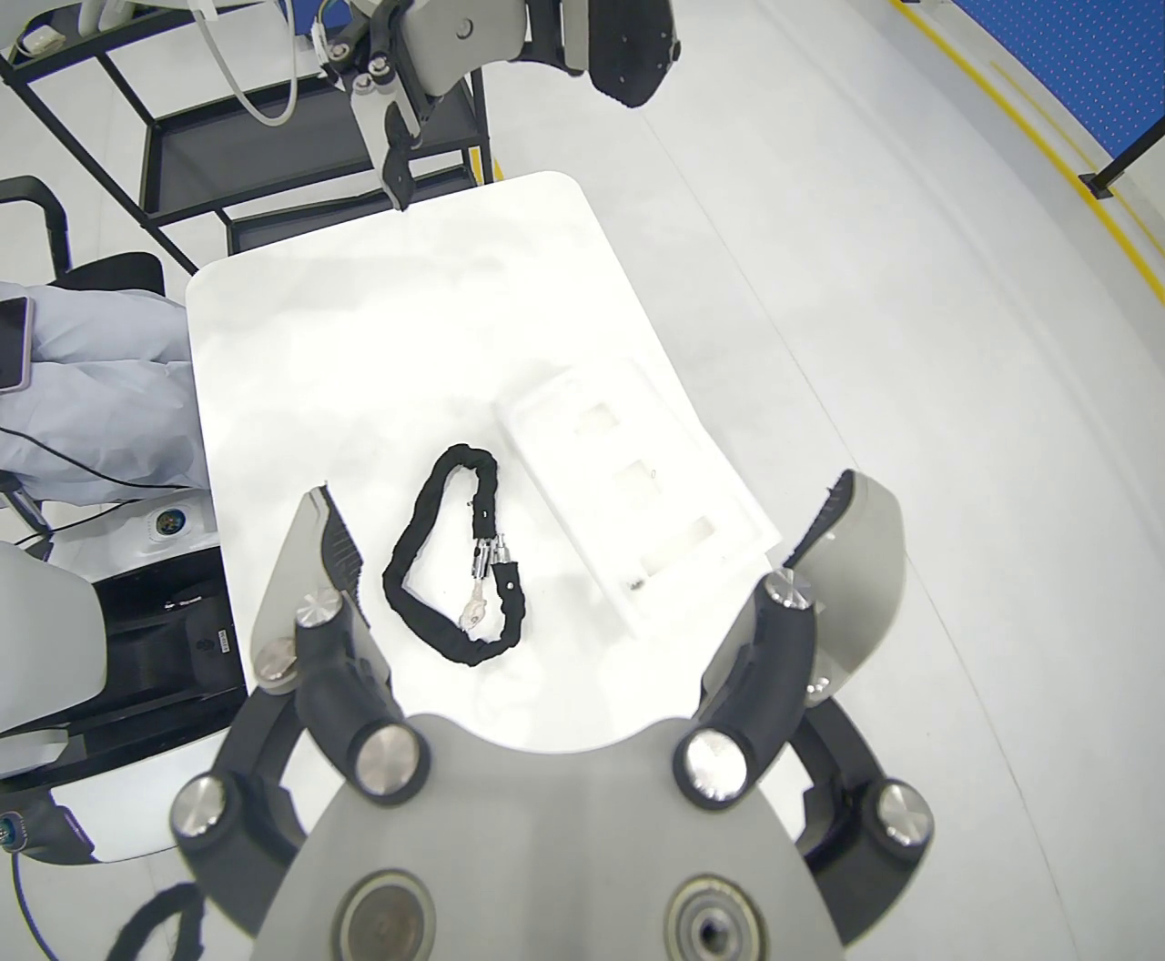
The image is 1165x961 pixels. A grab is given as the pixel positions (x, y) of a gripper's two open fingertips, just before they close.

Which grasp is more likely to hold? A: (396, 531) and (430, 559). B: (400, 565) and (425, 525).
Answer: A

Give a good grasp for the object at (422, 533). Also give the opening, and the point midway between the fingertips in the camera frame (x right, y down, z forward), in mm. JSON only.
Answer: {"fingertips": [[461, 535], [509, 524]], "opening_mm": 56, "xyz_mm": [-98, 80, 508]}

